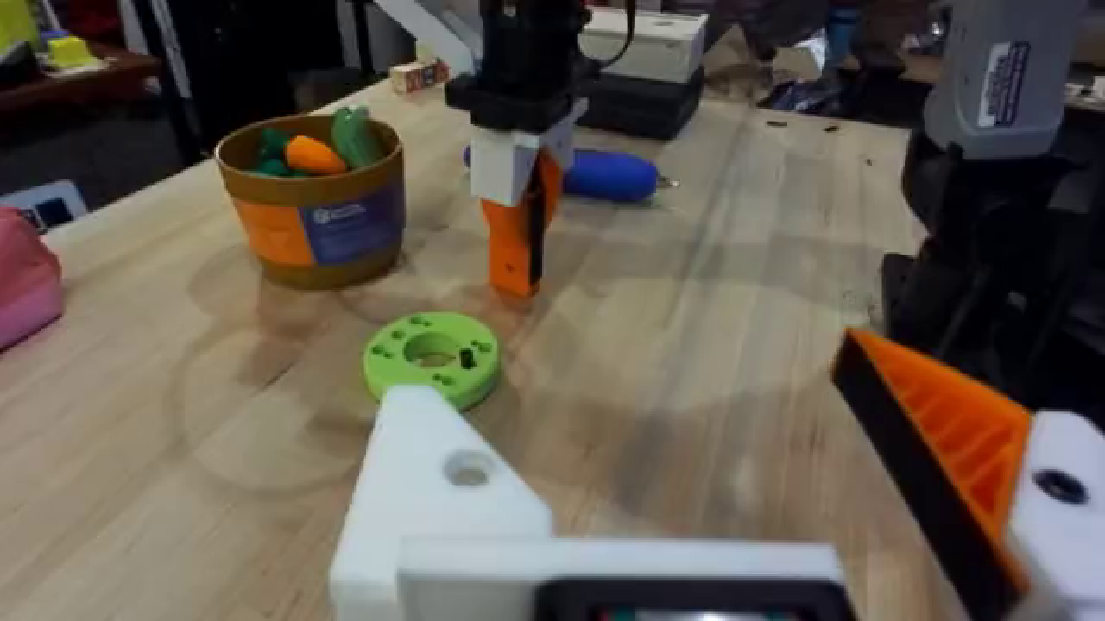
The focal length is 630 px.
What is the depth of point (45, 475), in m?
0.35
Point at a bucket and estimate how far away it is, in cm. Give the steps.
Position in the image: (315, 194)
Edges: (233, 206), (404, 196)
Size in the image = sqrt((404 - 233)^2 + (206 - 196)^2) = 171 px
True size ≈ 12.3 cm
Depth = focal length * true size / size in the image = 630 * 12.3 / 171 = 45.3 cm
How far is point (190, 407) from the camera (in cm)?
39.6
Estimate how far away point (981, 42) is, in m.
0.35
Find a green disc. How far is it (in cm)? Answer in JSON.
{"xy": [434, 356], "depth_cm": 43.5}
